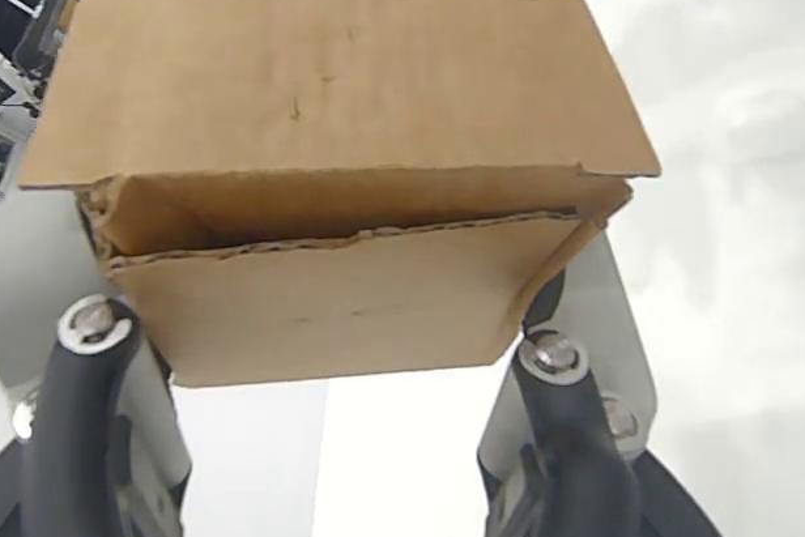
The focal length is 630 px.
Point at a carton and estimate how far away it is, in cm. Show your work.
Location: (323, 77)
Opposite edges: (34, 132), (632, 102)
Size in the image = √((632 - 34)² + (132 - 102)²) = 599 px
True size ≈ 8.5 cm
Distance = focal length × true size / size in the image = 630 × 8.5 / 599 = 8.9 cm
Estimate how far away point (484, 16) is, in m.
0.100
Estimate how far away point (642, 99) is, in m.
0.604
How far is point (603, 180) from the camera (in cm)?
8.5
